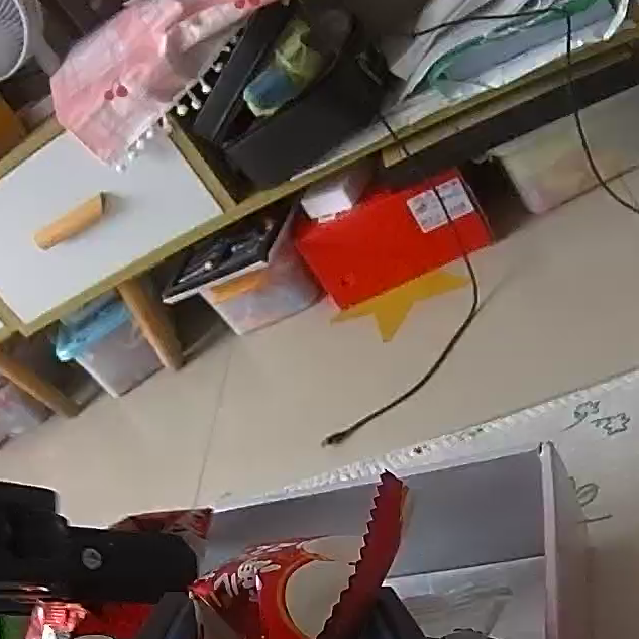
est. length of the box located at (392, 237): 218mm.
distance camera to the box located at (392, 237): 886mm.
